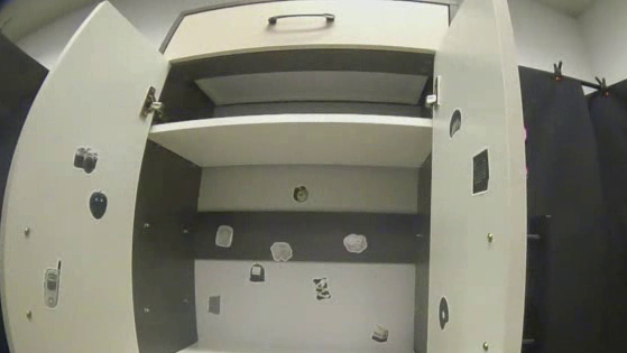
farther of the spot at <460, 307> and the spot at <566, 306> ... spot at <566, 306>
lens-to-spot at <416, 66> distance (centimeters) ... 60
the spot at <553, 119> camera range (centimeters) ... 95
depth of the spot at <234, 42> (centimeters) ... 58
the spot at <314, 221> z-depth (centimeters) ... 78
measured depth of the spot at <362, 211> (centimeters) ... 78
